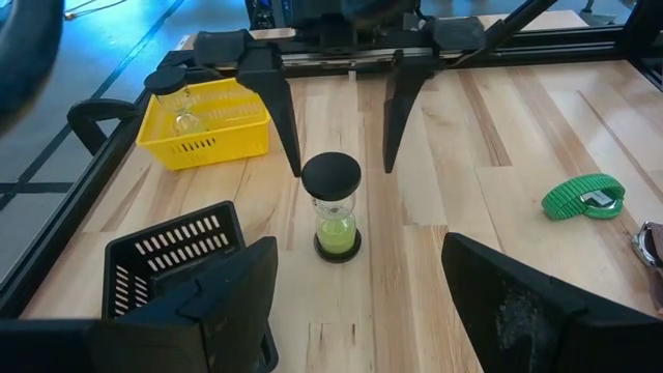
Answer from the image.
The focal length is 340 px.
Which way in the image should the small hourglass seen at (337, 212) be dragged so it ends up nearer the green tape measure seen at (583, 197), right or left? right
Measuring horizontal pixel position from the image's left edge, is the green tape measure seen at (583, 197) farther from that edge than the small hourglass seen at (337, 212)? yes
